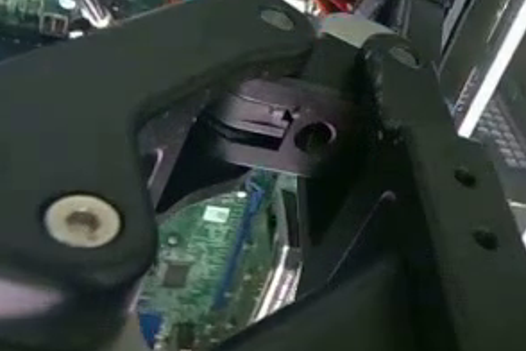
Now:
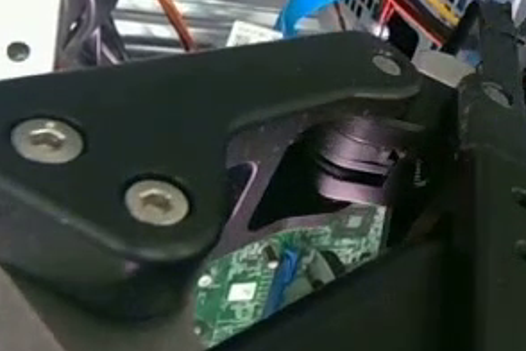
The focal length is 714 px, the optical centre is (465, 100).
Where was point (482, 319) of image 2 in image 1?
on the gripper
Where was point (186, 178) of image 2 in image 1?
on the gripper
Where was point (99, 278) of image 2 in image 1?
on the gripper
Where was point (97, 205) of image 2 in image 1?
on the gripper
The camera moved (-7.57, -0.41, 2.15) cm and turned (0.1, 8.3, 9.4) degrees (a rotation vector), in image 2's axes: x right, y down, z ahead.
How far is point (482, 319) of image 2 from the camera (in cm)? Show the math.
In image 1: it moves with the camera, so can't triangulate
Estimated depth ≈ 6.9 cm
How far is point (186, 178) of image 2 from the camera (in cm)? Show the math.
In image 1: it moves with the camera, so can't triangulate
Estimated depth ≈ 7.3 cm
